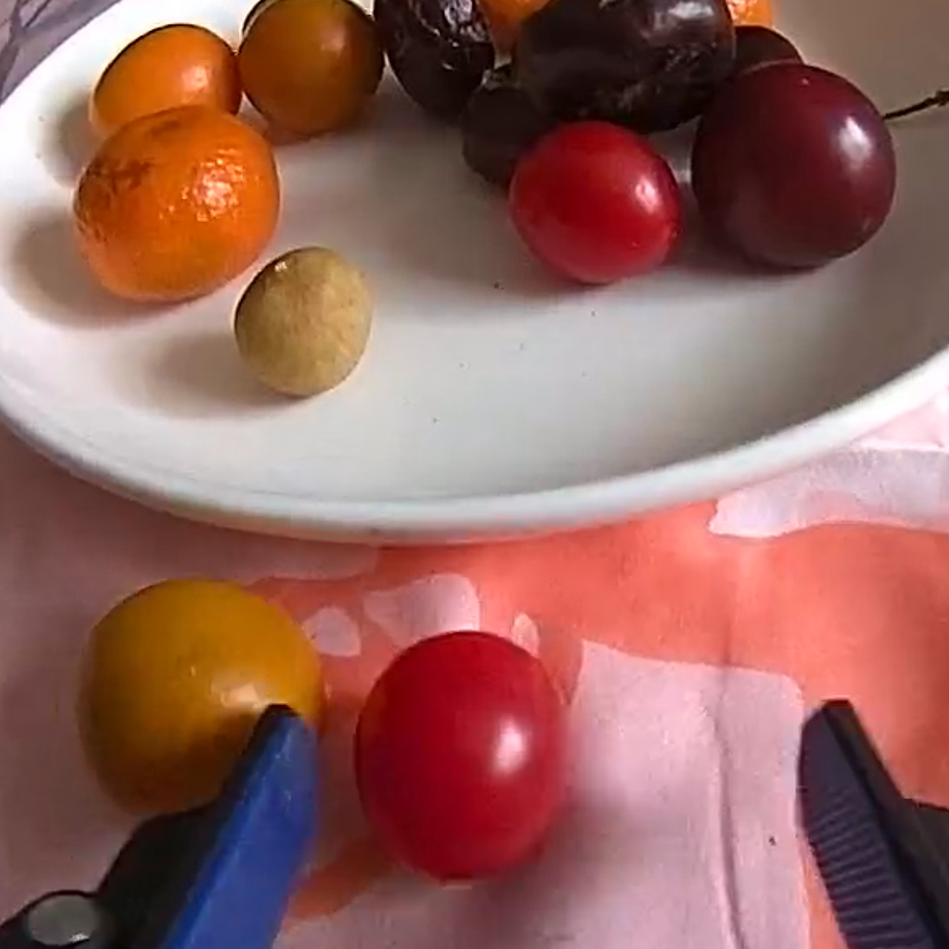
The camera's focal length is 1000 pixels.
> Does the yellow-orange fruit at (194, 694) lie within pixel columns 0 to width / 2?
yes
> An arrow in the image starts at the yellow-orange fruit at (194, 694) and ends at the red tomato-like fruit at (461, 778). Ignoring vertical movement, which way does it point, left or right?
right
